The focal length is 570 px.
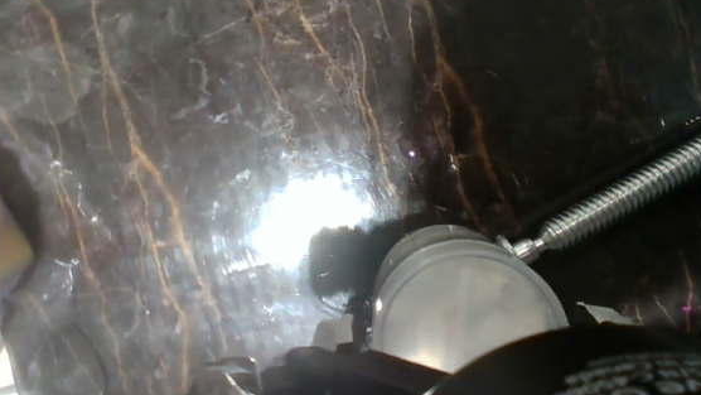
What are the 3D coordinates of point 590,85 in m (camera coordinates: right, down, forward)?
(0.110, -0.051, 0.260)

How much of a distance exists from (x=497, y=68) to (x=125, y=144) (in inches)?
6.93

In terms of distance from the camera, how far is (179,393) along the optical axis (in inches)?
10.87

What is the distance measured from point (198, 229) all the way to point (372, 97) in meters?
0.10

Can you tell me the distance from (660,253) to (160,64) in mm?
247

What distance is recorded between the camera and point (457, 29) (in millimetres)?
260

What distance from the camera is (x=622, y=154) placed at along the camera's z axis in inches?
10.28

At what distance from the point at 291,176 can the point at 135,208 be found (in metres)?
0.07

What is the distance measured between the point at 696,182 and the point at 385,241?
0.15 metres

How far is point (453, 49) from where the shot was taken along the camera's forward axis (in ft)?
0.86

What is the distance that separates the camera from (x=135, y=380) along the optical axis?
27.6 centimetres

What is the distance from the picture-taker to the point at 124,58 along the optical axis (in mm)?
266

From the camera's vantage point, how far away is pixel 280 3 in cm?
26.2

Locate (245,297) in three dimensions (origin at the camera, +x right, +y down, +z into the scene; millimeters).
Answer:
(-50, 47, 272)

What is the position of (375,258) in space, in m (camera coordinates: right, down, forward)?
(0.012, 0.029, 0.269)

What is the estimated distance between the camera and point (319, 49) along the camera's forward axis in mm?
263

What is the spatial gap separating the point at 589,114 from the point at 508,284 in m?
0.11

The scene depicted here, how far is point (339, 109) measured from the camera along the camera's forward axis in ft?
0.87
